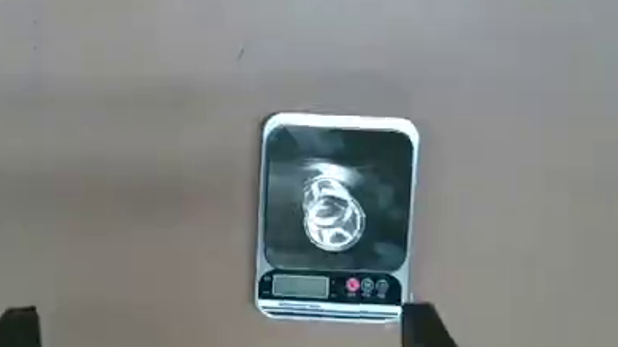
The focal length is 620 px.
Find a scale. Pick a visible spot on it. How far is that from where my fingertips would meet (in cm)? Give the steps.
Where the fingertips would meet: pixel (226, 308), depth ~ 15.6 cm
Scale: pixel (338, 184), depth ~ 57.6 cm
Ahead = object depth - fingertip depth = 57.6 - 15.6 = 42.0 cm
Right of the fingertips ~ 8.1 cm
Down from the fingertips ~ 3.1 cm
Total distance = sqrt(ahead**2 + right**2 + down**2) = sqrt(42.0**2 + 8.1**2 + 3.1**2) = 42.9 cm
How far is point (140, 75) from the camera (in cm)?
58.7
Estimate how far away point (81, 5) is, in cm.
58.0
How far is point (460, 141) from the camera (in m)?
0.594
